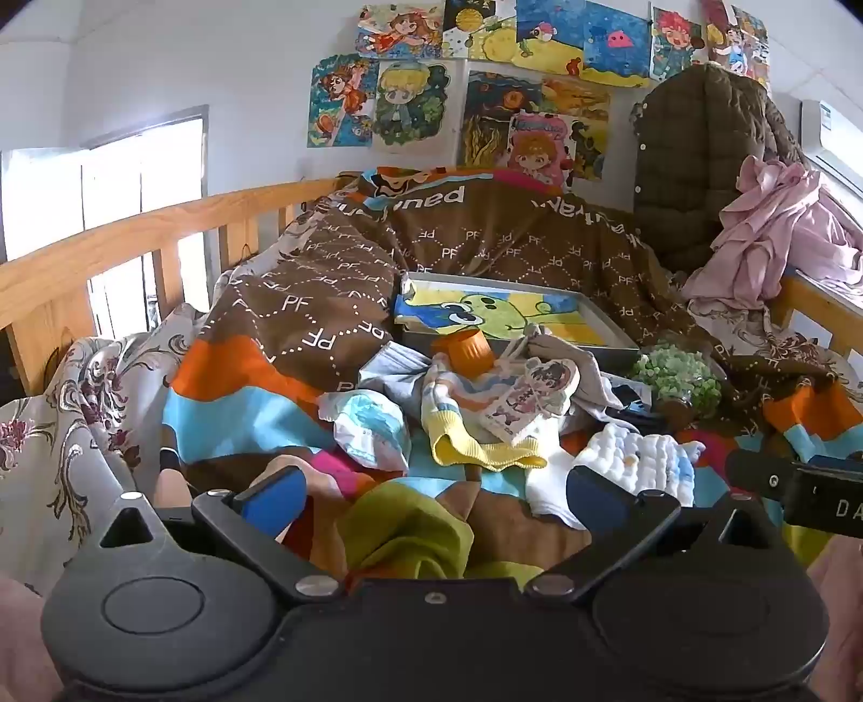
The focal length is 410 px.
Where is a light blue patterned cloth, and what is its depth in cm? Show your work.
Pixel: (367, 427)
Edges: (360, 465), (368, 390)
Apparent size = sqrt((368 - 360)^2 + (465 - 390)^2) = 75 px
Physical size ≈ 5.9 cm
Depth = focal length * physical size / apparent size = 410 * 5.9 / 75 = 32.3 cm
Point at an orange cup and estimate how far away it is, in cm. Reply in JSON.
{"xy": [470, 351], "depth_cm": 41.2}
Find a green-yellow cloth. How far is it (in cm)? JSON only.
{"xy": [405, 532], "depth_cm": 22.6}
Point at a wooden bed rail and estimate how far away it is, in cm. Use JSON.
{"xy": [108, 238], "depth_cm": 33.9}
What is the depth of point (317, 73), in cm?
116.0
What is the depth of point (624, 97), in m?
1.110
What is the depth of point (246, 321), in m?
0.391
